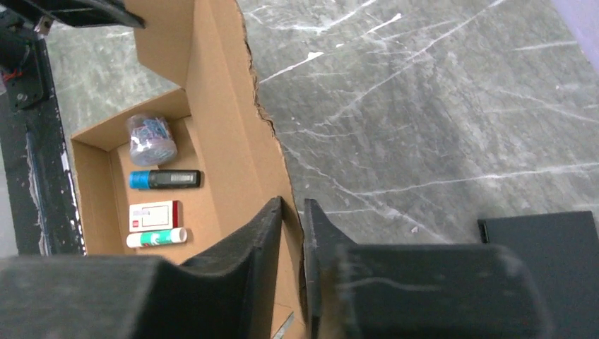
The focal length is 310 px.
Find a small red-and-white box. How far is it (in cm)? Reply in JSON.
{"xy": [155, 215], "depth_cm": 41.7}
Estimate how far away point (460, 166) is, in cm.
36.0
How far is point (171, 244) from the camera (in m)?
0.423
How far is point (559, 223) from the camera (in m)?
0.309
